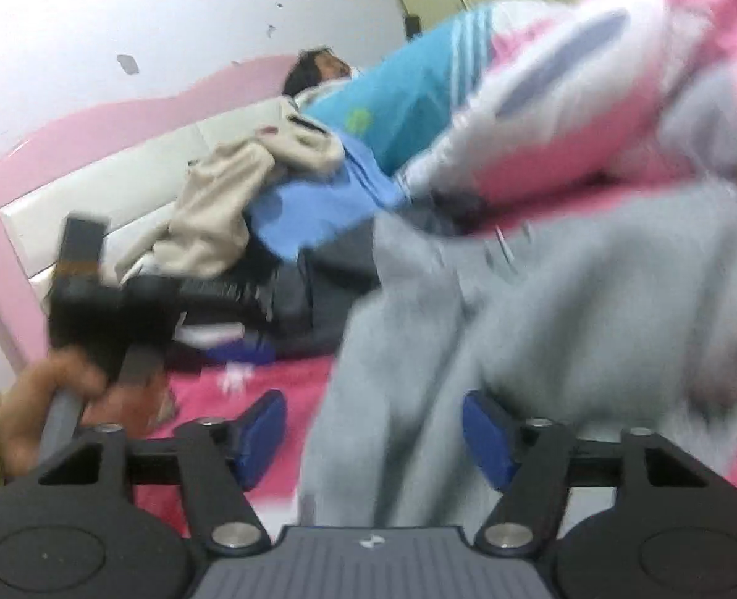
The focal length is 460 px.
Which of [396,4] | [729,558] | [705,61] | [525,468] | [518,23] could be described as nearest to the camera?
[729,558]

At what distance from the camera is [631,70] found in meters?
0.436

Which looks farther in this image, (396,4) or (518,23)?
(396,4)

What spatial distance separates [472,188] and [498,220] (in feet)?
0.213

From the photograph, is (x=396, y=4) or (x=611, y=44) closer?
(x=611, y=44)

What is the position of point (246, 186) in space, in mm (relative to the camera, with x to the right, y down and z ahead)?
(-172, -160, 622)

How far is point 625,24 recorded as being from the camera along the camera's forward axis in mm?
452

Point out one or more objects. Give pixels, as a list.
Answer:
- sweatshirt (581,309)
- pink headboard (74,160)

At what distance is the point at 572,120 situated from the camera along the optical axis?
1.578ft

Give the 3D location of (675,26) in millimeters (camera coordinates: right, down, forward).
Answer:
(379, -343, 405)

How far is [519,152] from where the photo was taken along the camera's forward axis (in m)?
0.521

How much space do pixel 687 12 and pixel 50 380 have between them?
75.1 centimetres

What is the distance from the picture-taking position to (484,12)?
71.3 centimetres

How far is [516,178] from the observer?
54.1 cm

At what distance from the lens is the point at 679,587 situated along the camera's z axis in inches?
1.62

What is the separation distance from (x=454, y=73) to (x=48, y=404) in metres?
0.727

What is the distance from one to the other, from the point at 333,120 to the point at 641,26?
539mm

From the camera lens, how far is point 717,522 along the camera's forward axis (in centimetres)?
5.1
